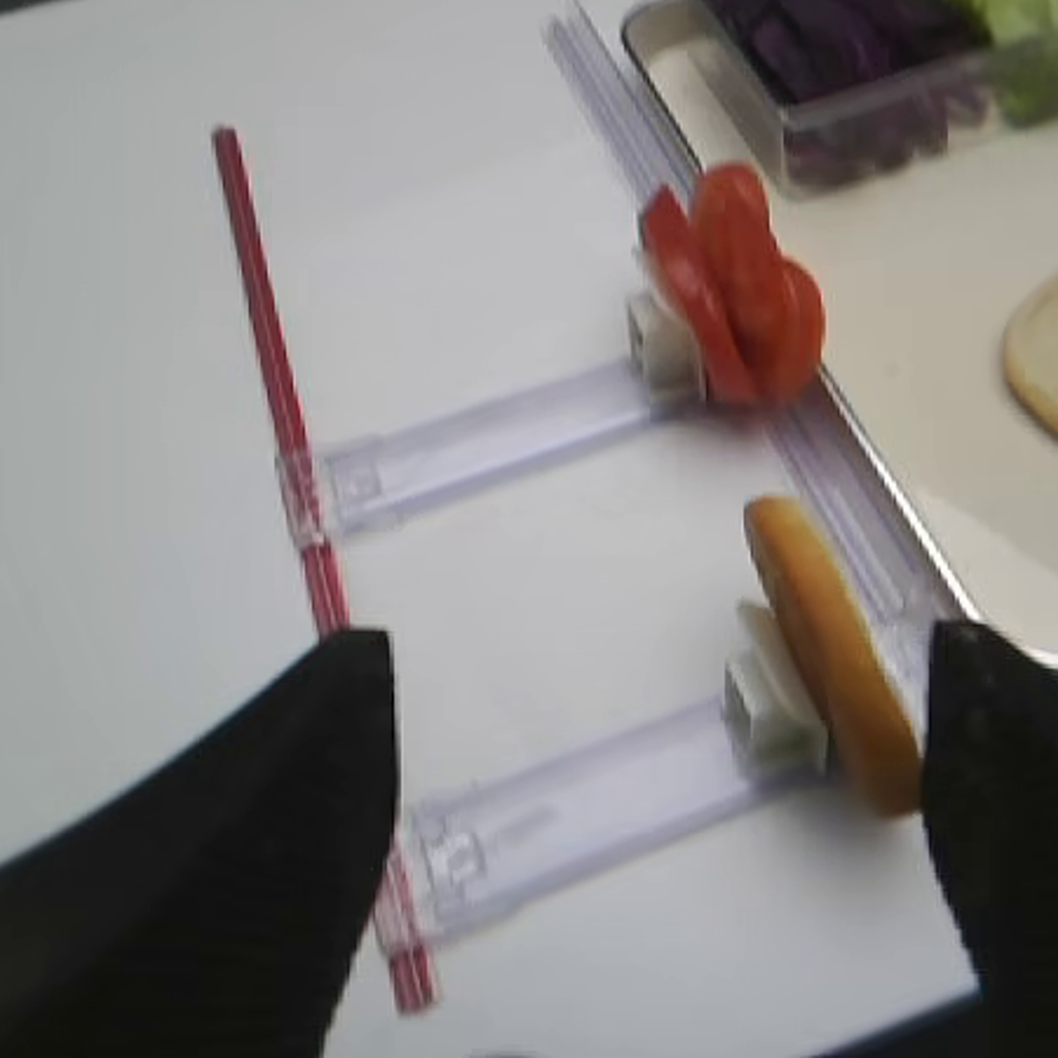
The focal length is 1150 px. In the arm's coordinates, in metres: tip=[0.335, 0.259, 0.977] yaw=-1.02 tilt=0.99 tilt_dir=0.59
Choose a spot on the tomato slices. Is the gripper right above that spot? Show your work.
Tomato slices: at (733, 287)
Going straight down, the gripper lands at: (715, 1037)
Offset right in the image ≈ 0.017 m
Offset up in the image ≈ 0.222 m
Image right, in the arm's axes = (cos(yaw), sin(yaw)) = (cos(-1.02), sin(-1.02)) = (0.523, -0.852)
Image up, in the arm's axes = (-sin(yaw), cos(yaw)) = (0.852, 0.523)
Move = offset right × image right + offset up × image up = 0.017 × (0.523, -0.852) + 0.222 × (0.852, 0.523) = (0.198, 0.102) m
New position = tip + move = (0.335, 0.259) + (0.198, 0.102) = (0.533, 0.361) m
Distance to move = √(0.198² + 0.102²) = 0.223 m
Lined up (within 0.02 m)? 0.223 ≥ 0.02, so no
